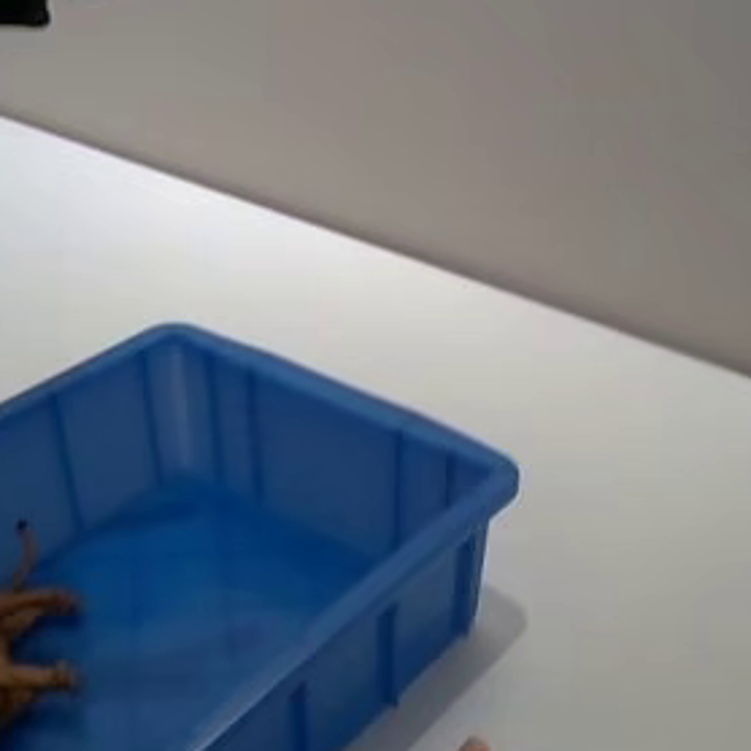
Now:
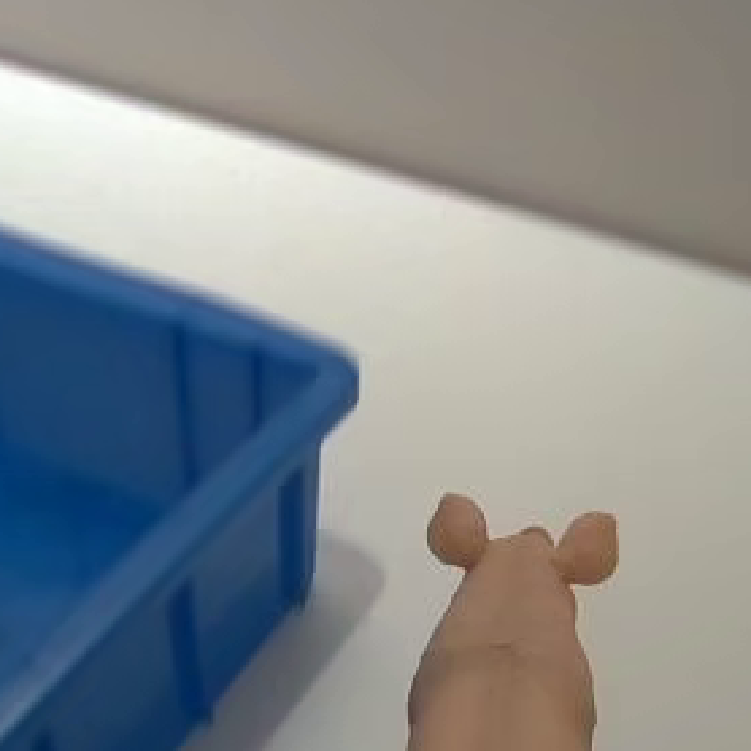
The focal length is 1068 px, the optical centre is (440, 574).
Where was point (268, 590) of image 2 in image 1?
[443, 621]
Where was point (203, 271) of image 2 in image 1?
[411, 384]
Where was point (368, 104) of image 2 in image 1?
[550, 256]
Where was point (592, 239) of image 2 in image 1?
[722, 373]
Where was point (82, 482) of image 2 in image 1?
[317, 535]
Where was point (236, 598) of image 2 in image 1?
[422, 621]
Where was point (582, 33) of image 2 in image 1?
[722, 215]
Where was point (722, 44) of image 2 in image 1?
out of view
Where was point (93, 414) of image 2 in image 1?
[332, 489]
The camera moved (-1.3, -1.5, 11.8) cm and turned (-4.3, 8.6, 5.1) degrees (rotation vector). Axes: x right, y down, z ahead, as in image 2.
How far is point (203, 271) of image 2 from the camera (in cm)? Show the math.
Same point in image 1: (411, 384)
Lens distortion: small
Corrected for the turn = (411, 384) rotated by (4.3, -8.6, -5.1) degrees = (226, 307)
Disparity in y = 307 − 271 = 36 px
Pixels from centre = 307 − 574 = -267 px
Depth = (focal length × move down − pixels from centre × move ahead) ÷ disparity = (1068 × (-1.5) − (-267) × 11.8) ÷ 36 = (-1602 − (-3150.6)) ÷ 36 = 1548.6 ÷ 36 = 43.0 cm
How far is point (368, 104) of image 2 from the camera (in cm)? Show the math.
Same point in image 1: (550, 256)
Lens distortion: small
Corrected for the turn = (550, 256) rotated by (4.3, -8.6, -5.1) degrees = (357, 166)
Disparity in y = 166 − 104 = 62 px
Pixels from centre = 166 − 574 = -408 px
Depth = (focal length × move down − pixels from centre × move ahead) ÷ disparity = (1068 × (-1.5) − (-408) × 11.8) ÷ 62 = (-1602 − (-4814.4)) ÷ 62 = 3212.4 ÷ 62 = 51.8 cm
